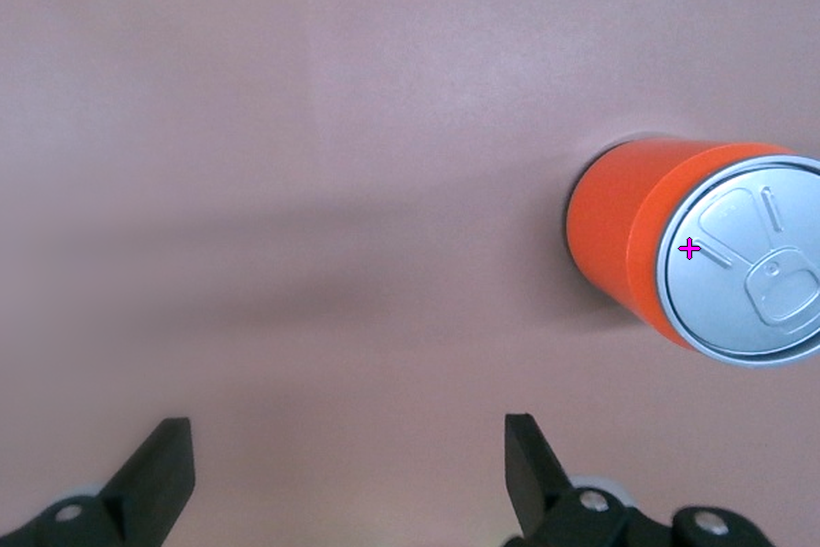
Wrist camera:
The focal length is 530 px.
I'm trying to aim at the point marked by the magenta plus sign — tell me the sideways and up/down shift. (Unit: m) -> Right by 0.243 m and up by 0.018 m.
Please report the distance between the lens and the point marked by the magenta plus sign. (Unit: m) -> 0.398 m.
